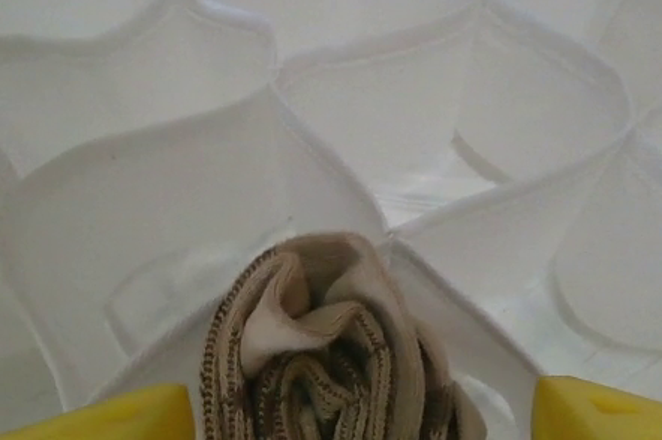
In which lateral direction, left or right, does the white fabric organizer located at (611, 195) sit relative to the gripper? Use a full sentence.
To center on the white fabric organizer, the arm must translate right.
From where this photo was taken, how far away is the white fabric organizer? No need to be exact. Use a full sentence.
By my estimate, the white fabric organizer is 10 inches from the camera.
